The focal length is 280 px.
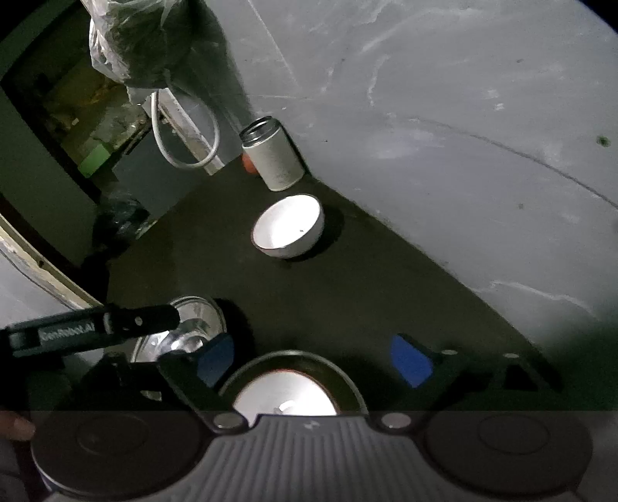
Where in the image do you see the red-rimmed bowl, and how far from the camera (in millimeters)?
[286, 397], 183 millimeters

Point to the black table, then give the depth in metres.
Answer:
(347,293), 0.274 metres

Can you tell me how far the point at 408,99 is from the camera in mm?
146

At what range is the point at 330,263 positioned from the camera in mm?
306

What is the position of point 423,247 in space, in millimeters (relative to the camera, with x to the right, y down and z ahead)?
(106, -17, 268)

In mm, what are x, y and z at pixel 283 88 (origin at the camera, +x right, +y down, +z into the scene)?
(-37, -204, 286)

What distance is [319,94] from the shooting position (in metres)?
0.233

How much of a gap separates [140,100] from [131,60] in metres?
0.250

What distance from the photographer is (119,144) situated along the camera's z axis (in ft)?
5.046

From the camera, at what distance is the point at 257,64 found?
0.287 m

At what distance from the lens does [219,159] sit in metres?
0.832

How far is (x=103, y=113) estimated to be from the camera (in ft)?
4.457

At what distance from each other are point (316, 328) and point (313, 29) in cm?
25.5

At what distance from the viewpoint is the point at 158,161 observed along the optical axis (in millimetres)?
1015

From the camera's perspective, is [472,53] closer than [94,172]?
Yes

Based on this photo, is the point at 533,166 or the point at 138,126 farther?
the point at 138,126

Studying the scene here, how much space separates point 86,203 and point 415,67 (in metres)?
2.243

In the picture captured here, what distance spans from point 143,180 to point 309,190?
0.996m

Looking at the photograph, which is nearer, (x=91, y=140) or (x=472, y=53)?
(x=472, y=53)
